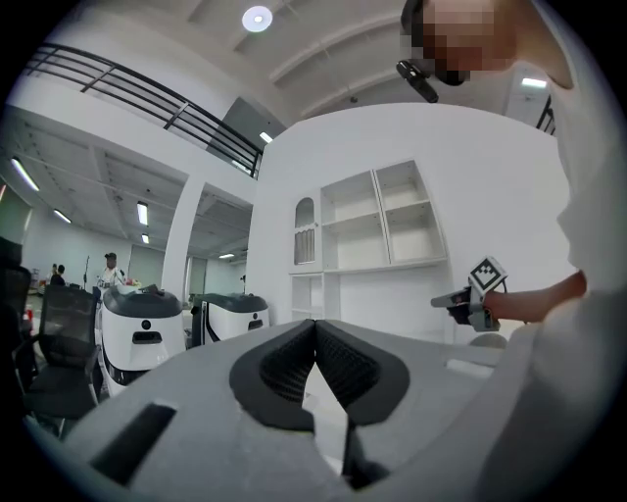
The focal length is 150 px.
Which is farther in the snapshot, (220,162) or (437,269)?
(220,162)

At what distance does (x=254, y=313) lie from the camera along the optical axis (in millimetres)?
1113

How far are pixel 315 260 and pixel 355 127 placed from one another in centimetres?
157.8

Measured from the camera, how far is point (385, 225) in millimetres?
763

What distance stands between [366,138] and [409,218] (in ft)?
3.308

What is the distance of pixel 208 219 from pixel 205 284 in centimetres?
464.0

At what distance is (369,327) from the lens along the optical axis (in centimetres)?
90.8

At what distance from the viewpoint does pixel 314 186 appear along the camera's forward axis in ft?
4.871

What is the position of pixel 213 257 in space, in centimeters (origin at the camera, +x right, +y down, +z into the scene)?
(-446.8, 40.6, 587.1)

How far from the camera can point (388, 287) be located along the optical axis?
91.2cm

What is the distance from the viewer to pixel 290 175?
1767 mm

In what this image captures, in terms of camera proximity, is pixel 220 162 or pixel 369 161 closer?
pixel 369 161

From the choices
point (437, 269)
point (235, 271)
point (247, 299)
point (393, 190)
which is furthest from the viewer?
point (235, 271)

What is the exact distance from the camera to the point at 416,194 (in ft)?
2.981

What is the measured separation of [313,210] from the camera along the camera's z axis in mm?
1079

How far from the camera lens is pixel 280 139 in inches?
88.43

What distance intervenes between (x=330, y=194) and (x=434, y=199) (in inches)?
30.85

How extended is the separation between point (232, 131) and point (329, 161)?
6.682 feet

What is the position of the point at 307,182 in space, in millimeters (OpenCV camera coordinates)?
(-69, -728, 1565)

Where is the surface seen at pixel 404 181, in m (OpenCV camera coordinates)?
(0.671, -0.492, 0.942)

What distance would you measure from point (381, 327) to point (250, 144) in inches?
131.20

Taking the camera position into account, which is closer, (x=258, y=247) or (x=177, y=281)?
(x=177, y=281)

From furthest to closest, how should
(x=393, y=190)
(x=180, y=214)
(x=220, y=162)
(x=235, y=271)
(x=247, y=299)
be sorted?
(x=235, y=271), (x=220, y=162), (x=180, y=214), (x=247, y=299), (x=393, y=190)
